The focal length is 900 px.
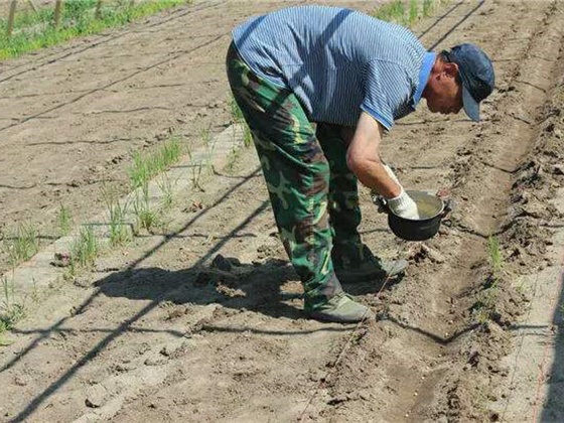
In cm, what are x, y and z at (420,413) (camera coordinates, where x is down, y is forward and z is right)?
(72, 322, 50)

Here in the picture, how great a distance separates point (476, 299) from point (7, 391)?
202cm

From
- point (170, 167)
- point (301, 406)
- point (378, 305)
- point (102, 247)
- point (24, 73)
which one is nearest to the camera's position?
point (301, 406)

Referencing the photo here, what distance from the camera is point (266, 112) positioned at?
3.62 m

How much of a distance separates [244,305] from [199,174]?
197cm

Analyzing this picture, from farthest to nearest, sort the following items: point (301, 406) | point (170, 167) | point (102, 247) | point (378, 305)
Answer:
point (170, 167), point (102, 247), point (378, 305), point (301, 406)

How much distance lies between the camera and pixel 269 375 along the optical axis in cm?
351

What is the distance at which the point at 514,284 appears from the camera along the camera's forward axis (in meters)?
4.04

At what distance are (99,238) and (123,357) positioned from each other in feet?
4.71

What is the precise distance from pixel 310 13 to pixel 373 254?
1.35m

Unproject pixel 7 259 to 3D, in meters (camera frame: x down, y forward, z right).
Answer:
(0.27, 5.03, -1.53)

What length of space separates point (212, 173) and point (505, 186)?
1923mm

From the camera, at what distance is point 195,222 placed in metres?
5.25

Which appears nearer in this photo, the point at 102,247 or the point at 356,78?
the point at 356,78

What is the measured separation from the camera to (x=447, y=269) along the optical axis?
4363 millimetres

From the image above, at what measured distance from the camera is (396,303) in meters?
3.97

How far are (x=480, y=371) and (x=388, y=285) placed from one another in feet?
2.97

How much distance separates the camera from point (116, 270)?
468 cm

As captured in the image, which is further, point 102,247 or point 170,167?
point 170,167

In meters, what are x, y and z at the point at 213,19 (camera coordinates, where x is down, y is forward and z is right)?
(-2.81, 13.16, -1.01)

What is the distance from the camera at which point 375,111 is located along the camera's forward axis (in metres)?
3.35

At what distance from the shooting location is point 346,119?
3622 mm

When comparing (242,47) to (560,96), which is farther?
(560,96)
